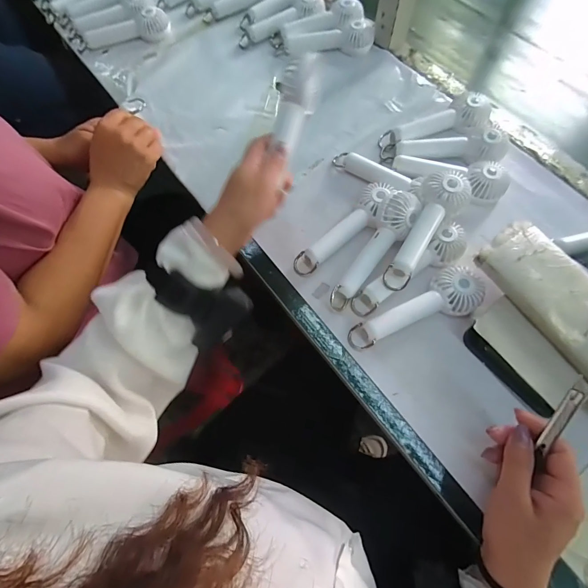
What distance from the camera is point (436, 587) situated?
30.1 cm

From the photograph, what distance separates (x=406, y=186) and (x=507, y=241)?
0.139 meters

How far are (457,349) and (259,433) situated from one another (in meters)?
0.323

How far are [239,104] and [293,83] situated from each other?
0.228m

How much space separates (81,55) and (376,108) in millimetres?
533

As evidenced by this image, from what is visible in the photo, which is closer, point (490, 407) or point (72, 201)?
point (490, 407)

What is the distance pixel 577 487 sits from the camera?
26.9 centimetres

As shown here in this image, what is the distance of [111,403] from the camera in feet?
0.988

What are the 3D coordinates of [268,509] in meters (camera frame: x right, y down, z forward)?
(-0.018, 0.150, 0.236)

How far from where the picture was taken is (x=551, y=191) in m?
0.462

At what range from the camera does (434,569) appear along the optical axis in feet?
1.015

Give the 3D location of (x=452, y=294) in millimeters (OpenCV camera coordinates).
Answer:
(177, 1, 381)

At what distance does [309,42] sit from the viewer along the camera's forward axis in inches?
22.40

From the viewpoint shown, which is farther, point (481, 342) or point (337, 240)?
point (337, 240)

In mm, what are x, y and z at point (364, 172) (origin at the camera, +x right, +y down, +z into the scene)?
(96, -166, 463)

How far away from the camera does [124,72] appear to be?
580 mm

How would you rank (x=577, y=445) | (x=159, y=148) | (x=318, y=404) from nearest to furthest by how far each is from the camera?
(x=577, y=445)
(x=159, y=148)
(x=318, y=404)

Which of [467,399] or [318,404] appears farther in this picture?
[318,404]

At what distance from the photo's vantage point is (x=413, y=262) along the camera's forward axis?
0.382 meters

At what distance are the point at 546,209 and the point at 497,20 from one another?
0.730m

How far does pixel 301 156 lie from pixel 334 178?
5.9cm

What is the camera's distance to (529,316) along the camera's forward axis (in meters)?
0.355

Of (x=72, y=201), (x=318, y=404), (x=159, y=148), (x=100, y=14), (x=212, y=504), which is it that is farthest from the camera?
(x=100, y=14)
